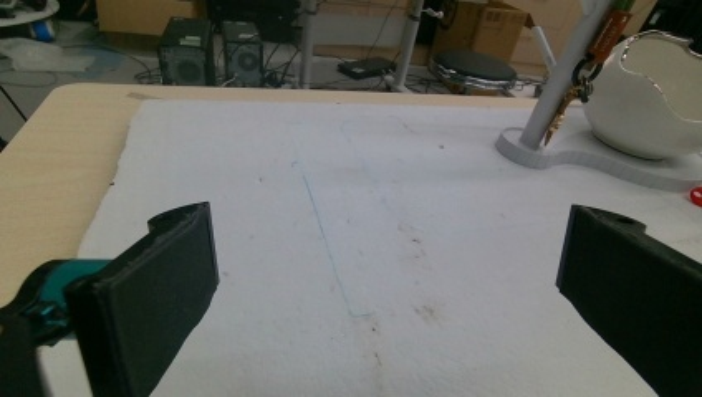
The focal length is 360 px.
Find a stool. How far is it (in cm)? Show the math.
Position in the image: (464, 68)
Endpoints: (432, 71), (515, 71)
Span in the image = 515 - 432 = 83 px
True span ~ 31.1 cm
Distance from the camera = focal length * true span / span in the image = 360 * 31.1 / 83 = 134.9 cm
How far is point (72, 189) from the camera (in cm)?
26.1
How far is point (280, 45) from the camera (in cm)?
257.2
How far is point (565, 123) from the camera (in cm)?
42.0
